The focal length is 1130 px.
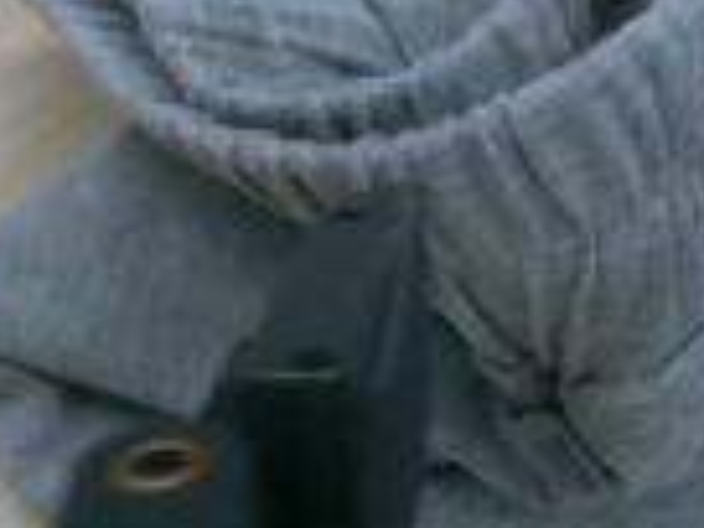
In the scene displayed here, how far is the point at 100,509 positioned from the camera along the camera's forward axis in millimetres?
71

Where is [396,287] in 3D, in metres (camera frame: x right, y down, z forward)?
(0.004, 0.002, 0.091)

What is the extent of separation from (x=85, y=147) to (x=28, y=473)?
61mm

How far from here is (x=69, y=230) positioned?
19.0cm

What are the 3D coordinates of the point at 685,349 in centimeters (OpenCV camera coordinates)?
(4.7, 1.2, 15.2)

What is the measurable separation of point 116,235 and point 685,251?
9.2 cm

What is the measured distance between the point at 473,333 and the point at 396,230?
62 mm

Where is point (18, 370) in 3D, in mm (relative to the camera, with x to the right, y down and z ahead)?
(-49, 16, 183)

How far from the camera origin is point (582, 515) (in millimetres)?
177

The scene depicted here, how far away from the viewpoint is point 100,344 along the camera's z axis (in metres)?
0.181

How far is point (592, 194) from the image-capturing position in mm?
143

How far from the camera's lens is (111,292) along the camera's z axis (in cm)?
18.5

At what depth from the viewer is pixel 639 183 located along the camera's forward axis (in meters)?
0.144

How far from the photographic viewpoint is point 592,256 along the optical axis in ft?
0.479

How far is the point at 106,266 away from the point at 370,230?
0.096 m

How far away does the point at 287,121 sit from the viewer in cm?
17.1
